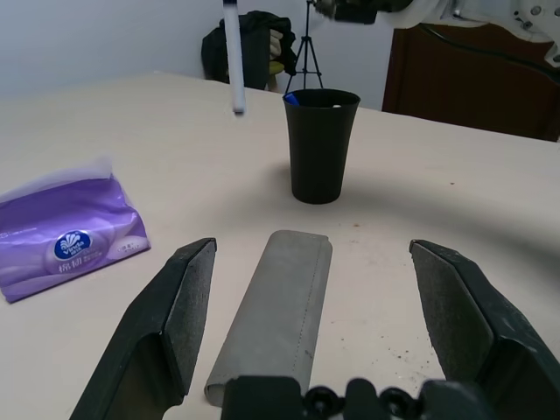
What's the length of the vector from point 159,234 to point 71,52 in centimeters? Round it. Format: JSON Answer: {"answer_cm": 125}
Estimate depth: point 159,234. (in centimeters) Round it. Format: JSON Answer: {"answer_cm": 35}
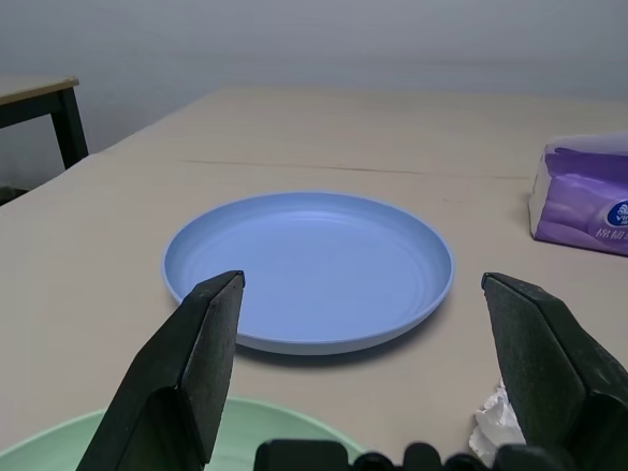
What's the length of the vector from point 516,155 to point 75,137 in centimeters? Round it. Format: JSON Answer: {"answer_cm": 106}
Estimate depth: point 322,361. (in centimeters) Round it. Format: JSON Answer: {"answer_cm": 22}
